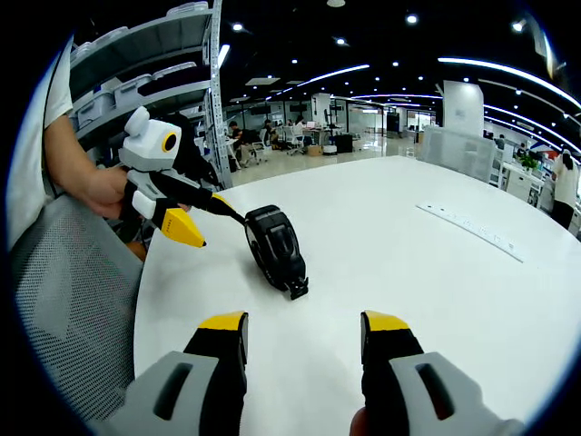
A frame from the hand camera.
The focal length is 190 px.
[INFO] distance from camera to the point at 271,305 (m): 0.20
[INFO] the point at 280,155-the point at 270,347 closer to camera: point at 270,347
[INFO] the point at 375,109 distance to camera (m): 5.16
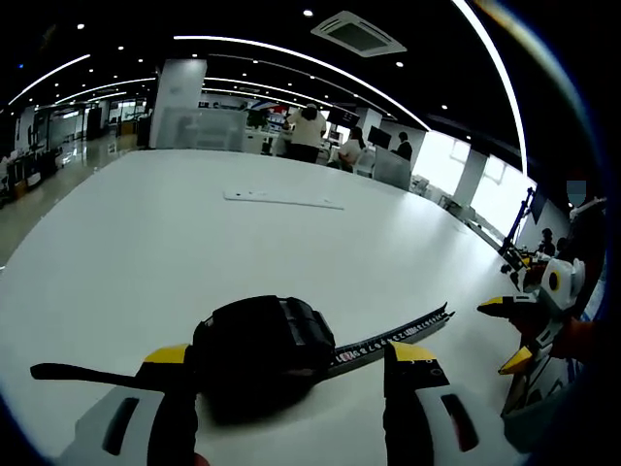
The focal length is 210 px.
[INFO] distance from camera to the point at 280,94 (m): 5.48
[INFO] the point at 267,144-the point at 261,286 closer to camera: point at 261,286
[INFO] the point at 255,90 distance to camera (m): 5.26
